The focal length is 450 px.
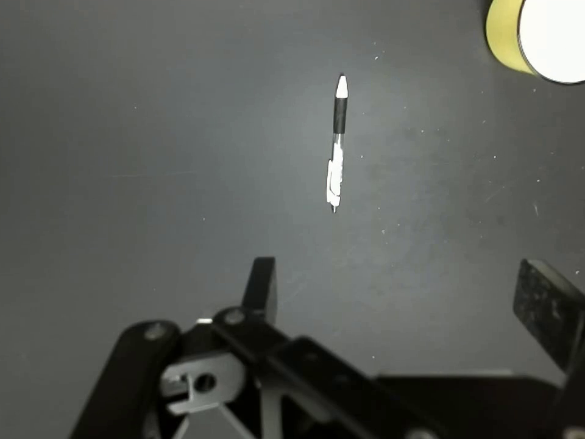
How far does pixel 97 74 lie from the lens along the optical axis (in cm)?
43.8

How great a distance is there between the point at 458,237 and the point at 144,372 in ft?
1.477

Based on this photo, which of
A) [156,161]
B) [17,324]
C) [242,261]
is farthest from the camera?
[17,324]

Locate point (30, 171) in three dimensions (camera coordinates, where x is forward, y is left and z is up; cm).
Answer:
(47.9, 27.2, 5.0)

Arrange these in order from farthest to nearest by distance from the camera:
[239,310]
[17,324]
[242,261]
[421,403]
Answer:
1. [17,324]
2. [242,261]
3. [239,310]
4. [421,403]

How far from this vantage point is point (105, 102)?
447 millimetres

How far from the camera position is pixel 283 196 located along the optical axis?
47.8cm

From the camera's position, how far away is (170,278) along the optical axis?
1.718 ft

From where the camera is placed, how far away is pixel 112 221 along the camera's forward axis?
49.7 cm

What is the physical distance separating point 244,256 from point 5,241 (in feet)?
0.865

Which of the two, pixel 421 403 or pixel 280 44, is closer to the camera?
pixel 421 403

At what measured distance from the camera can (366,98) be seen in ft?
1.428

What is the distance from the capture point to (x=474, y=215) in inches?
18.84

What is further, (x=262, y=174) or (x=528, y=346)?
(x=528, y=346)

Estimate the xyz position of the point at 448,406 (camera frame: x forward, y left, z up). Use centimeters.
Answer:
(8.6, -3.1, -3.6)

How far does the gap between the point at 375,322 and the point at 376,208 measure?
0.150 meters

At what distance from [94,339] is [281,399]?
540 mm

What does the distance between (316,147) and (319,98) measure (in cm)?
4.9

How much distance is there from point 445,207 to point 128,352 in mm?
427

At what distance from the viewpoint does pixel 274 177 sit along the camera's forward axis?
18.52 inches

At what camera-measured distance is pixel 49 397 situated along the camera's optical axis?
60.6 cm

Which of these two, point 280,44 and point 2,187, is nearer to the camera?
point 280,44

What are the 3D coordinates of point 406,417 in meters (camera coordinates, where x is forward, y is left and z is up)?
(0.072, -0.019, -0.032)
